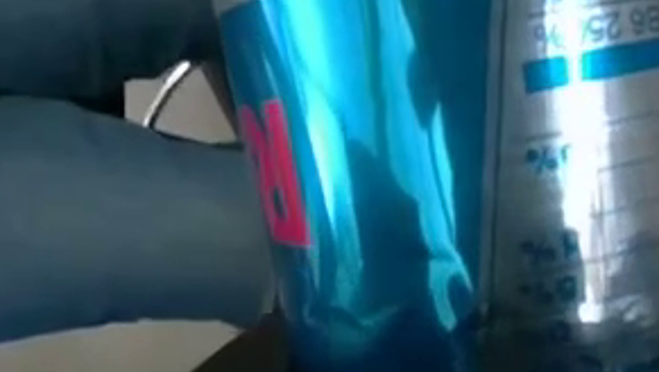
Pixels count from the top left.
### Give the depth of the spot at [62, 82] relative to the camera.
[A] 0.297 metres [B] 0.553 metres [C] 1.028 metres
[B]

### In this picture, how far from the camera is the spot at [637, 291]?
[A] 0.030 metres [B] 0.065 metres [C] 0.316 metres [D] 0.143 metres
[B]

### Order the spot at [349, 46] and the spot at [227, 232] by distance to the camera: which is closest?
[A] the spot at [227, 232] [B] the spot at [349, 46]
[B]

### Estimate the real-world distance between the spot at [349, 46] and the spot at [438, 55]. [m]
0.008 metres

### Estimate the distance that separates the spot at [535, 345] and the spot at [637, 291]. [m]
0.011 metres

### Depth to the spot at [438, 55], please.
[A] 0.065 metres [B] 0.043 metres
[A]

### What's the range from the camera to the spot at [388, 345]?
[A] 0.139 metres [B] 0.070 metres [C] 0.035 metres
[B]

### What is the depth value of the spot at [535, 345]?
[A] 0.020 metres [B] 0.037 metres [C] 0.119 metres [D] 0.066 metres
[D]

